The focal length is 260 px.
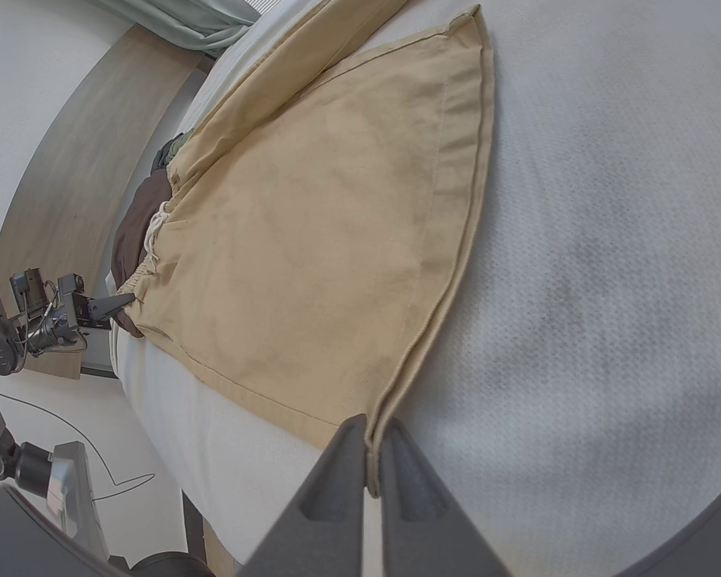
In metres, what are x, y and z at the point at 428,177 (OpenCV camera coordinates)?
(0.029, -0.047, 0.105)

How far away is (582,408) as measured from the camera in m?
0.059

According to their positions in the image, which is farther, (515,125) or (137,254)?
(137,254)

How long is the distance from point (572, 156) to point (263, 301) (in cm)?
16.6

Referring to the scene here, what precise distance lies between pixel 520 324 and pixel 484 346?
0.045ft

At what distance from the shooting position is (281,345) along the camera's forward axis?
136mm

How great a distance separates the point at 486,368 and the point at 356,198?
0.096 m

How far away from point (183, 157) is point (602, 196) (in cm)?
39.0

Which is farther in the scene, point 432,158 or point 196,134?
point 196,134

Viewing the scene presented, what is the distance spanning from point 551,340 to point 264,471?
0.520ft

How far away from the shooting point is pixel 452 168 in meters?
0.099

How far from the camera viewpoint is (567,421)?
60 mm

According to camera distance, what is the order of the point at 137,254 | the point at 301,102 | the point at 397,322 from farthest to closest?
the point at 137,254
the point at 301,102
the point at 397,322

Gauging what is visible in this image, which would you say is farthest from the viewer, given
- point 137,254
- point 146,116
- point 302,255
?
point 146,116

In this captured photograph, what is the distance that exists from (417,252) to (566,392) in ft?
0.232

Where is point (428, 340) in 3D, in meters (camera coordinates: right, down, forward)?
(0.023, 0.018, 0.089)

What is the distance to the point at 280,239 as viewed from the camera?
15.7 centimetres

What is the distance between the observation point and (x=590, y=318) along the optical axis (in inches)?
2.48

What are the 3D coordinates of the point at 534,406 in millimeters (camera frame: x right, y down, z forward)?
(52, 37, 68)

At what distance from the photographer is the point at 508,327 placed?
0.078 metres

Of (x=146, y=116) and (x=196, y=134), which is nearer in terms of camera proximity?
(x=196, y=134)

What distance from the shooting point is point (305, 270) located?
5.39 inches

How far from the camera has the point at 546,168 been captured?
0.079 meters
